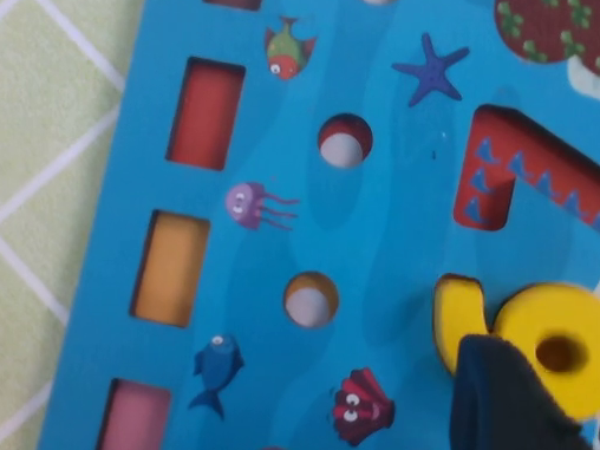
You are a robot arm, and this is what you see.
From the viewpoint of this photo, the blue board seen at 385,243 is 0.16 meters away.
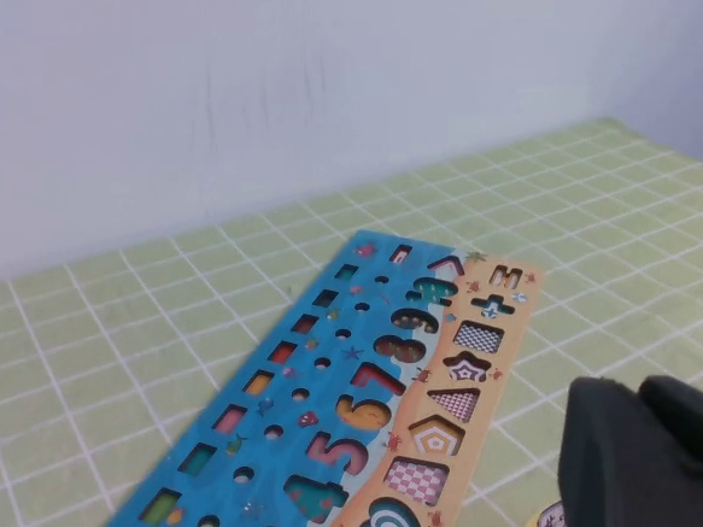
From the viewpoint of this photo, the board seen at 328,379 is 0.54 meters away.
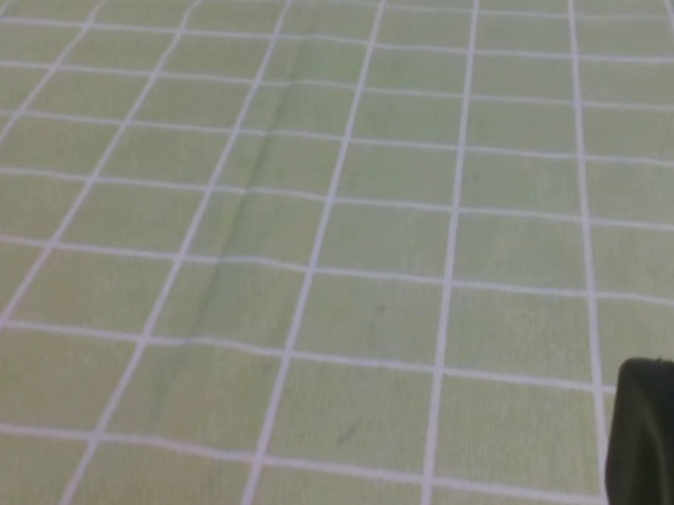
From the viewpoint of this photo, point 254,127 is 0.46 meters away.
